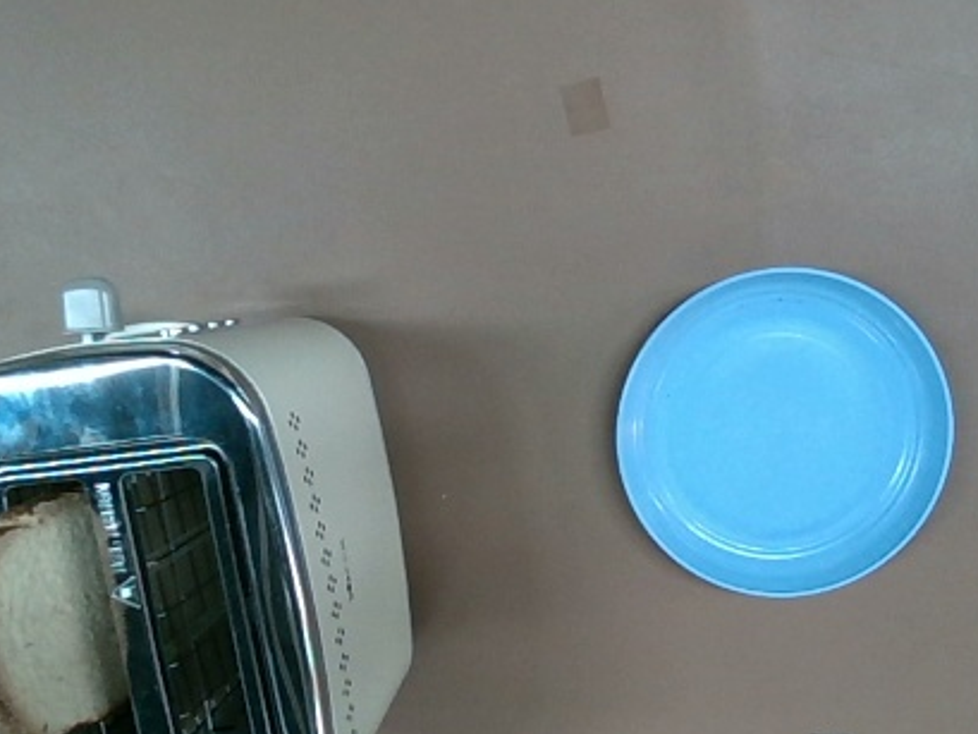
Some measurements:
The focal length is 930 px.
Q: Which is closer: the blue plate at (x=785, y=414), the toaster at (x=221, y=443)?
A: toaster
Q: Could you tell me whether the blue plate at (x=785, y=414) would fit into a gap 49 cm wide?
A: Yes
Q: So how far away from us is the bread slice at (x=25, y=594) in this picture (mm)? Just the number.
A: 378
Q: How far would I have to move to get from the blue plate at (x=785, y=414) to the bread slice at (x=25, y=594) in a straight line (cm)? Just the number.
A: 40.0
